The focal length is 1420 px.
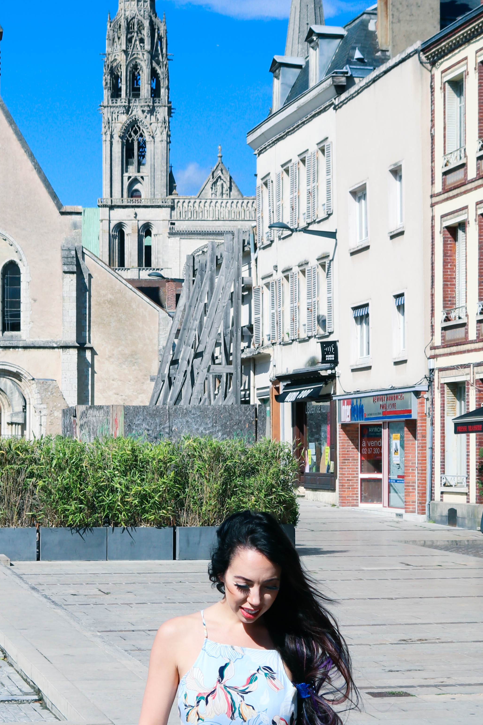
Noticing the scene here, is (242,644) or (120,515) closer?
(242,644)

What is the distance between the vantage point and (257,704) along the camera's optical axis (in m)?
3.35

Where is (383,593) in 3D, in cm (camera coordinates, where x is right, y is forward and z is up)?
(168, 1673, -274)

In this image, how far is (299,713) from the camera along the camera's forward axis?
3.41m

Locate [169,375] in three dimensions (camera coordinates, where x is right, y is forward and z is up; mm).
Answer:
(-1625, 32298, -307)

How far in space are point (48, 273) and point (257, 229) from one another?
48.8 ft

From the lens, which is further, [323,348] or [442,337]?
[323,348]

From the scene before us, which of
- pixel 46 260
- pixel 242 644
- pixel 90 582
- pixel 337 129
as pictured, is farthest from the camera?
pixel 46 260

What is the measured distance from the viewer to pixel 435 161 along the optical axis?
32.1 meters

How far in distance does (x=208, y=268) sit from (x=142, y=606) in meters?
16.2

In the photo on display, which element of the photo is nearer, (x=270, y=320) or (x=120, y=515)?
(x=120, y=515)

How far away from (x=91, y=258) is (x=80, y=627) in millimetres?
49148

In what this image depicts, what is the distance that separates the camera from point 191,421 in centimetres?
2565

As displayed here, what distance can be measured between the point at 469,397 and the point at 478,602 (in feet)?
46.7

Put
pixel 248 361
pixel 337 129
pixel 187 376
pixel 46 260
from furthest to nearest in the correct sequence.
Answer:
1. pixel 46 260
2. pixel 248 361
3. pixel 337 129
4. pixel 187 376

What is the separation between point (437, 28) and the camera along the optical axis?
1463 inches

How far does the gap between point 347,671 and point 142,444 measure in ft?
57.2

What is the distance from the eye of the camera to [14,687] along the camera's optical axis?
9.32 meters

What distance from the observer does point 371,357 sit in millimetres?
35972

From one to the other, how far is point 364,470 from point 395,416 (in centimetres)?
329

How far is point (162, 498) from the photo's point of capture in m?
20.4

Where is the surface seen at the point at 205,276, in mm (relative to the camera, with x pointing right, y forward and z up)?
(-759, 30409, 1802)

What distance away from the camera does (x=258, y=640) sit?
3.46 metres
